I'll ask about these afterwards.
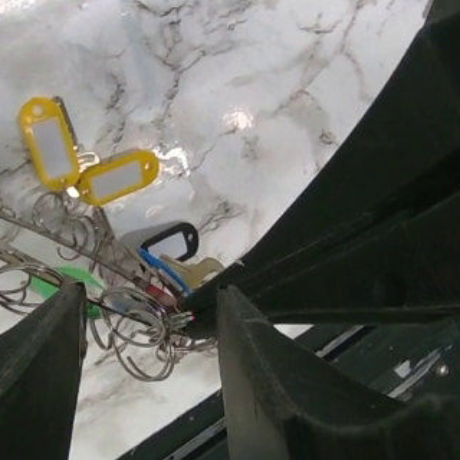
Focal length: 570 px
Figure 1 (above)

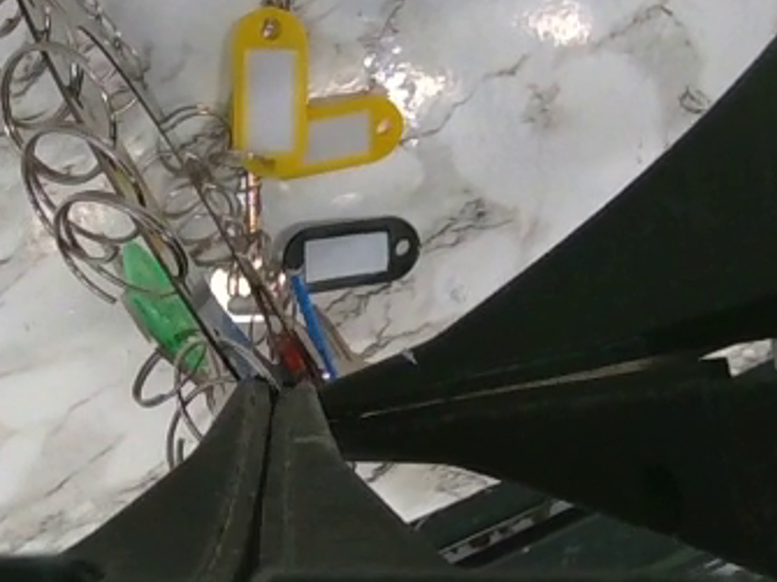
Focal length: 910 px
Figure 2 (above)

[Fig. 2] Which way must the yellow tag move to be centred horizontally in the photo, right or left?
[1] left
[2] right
2
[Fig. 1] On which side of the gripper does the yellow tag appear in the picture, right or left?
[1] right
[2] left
2
